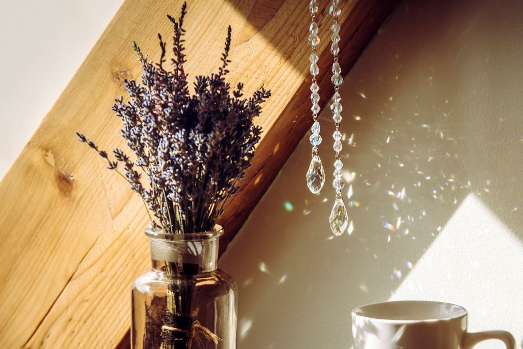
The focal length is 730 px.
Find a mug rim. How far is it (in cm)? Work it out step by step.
Position in the image: (410, 321)
Edges: (351, 311), (468, 311)
Apparent size = 468 - 351 = 117 px
Real size ≈ 8.0 cm
Depth = focal length * real size / apparent size = 730 * 8.0 / 117 = 49.9 cm
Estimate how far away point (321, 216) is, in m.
0.615
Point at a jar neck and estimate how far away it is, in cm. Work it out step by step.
Position in the image: (184, 253)
Edges: (150, 254), (217, 253)
Apparent size = sqrt((217 - 150)^2 + (254 - 253)^2) = 67 px
Real size ≈ 4.6 cm
Depth = focal length * real size / apparent size = 730 * 4.6 / 67 = 50.1 cm
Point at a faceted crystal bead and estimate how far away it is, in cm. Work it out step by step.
Position in the image: (315, 175)
Edges: (315, 193), (316, 155)
Apparent size = sqrt((316 - 315)^2 + (193 - 155)^2) = 38 px
Real size ≈ 2.8 cm
Depth = focal length * real size / apparent size = 730 * 2.8 / 38 = 53.8 cm
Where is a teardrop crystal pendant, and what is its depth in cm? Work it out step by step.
Position in the image: (339, 217)
Edges: (338, 236), (339, 196)
Apparent size = sqrt((339 - 338)^2 + (236 - 196)^2) = 40 px
Real size ≈ 2.9 cm
Depth = focal length * real size / apparent size = 730 * 2.9 / 40 = 52.9 cm
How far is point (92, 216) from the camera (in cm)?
57.1
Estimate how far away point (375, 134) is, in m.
0.596
